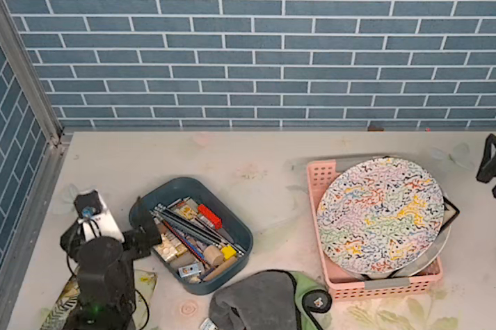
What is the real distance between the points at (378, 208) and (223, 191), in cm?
33.3
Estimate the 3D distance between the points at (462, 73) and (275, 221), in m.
0.530
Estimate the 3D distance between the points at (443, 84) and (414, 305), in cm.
51.4
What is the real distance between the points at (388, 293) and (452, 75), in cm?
51.7
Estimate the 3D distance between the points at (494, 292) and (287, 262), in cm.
39.6
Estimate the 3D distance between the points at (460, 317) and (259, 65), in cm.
65.8
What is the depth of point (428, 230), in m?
0.933
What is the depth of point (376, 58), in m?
1.109
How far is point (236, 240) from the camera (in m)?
1.021
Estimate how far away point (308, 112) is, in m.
1.236
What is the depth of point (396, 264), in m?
0.922
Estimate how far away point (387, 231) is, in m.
0.968
